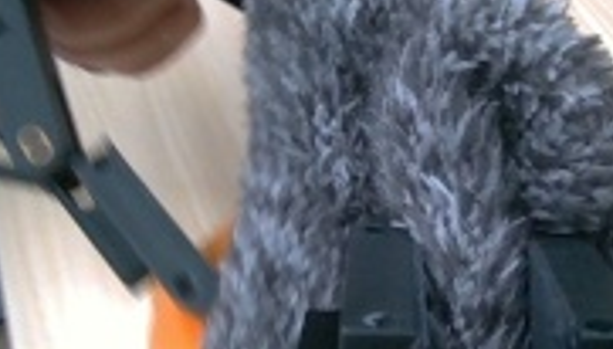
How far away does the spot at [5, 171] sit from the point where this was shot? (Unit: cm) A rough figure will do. That's 14 centimeters.
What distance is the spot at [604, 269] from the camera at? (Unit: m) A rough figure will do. Estimated at 0.08 meters.
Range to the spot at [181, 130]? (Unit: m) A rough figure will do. The spot at [181, 130] sits about 0.33 meters away.
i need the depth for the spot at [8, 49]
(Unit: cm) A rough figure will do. Maybe 14 centimeters.
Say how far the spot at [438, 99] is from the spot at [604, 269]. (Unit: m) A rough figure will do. I get 0.03 meters.
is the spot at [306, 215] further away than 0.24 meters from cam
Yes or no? no
